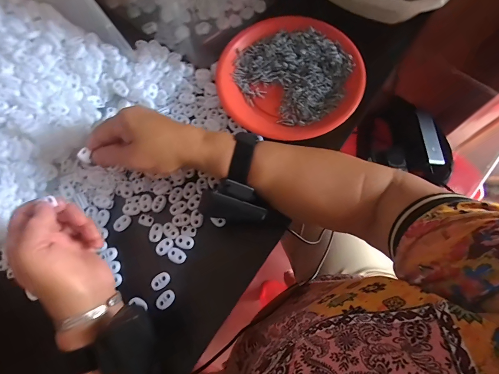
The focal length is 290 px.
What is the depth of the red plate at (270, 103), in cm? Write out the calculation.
Edges: (215, 78), (366, 78)
Actual span: about 20.8 cm
Apparent span = 366 - 215 = 151 px
Depth = focal length * actual span / apparent span = 290 * 20.8 / 151 = 39.9 cm
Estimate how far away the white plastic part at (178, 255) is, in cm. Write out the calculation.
Edges: (168, 251), (185, 260)
Actual span: about 2.3 cm
Apparent span = sqrt((185 - 168)^2 + (260 - 251)^2) = 19 px
Depth = focal length * actual span / apparent span = 290 * 2.3 / 19 = 35.1 cm
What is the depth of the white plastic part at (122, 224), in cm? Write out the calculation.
Edges: (129, 216), (114, 230)
Actual span: about 2.5 cm
Apparent span = sqrt((129 - 114)^2 + (230 - 216)^2) = 21 px
Depth = focal length * actual span / apparent span = 290 * 2.5 / 21 = 34.5 cm
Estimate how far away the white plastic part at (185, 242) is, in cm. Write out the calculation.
Edges: (174, 241), (194, 241)
Actual span: about 2.4 cm
Apparent span = 194 - 174 = 20 px
Depth = focal length * actual span / apparent span = 290 * 2.4 / 20 = 34.8 cm
